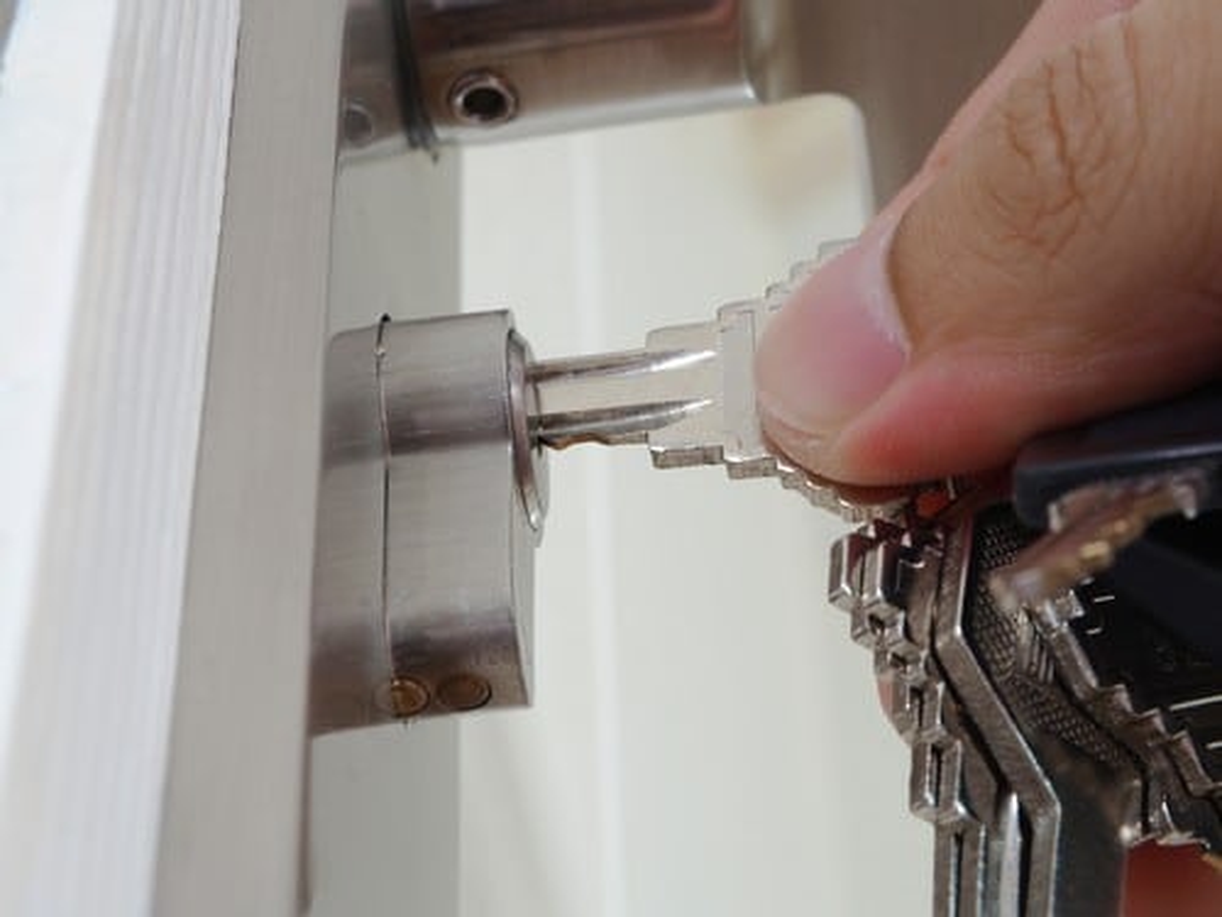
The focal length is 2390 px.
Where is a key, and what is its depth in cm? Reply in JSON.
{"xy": [687, 404], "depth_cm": 20.2}
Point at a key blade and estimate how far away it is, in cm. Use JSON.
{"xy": [1096, 534], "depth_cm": 16.4}
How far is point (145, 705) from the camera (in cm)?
16.4
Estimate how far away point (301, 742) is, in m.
0.172
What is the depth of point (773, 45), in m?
0.260
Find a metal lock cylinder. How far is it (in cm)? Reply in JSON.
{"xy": [424, 524], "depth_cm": 19.5}
